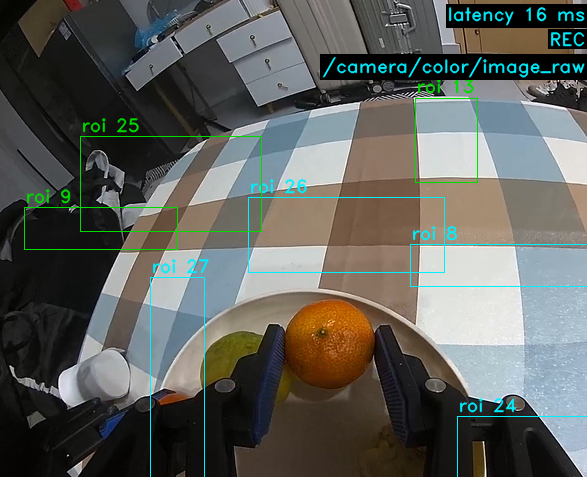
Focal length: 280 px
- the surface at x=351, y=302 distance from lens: 14 centimeters.
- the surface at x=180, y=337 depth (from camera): 21 centimeters.
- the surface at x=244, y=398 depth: 7 centimeters.
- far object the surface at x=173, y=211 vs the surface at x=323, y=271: The surface at x=173, y=211.
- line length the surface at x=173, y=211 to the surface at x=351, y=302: 29 centimeters.
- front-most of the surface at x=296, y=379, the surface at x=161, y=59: The surface at x=296, y=379.
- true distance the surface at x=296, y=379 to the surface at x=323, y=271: 7 centimeters.
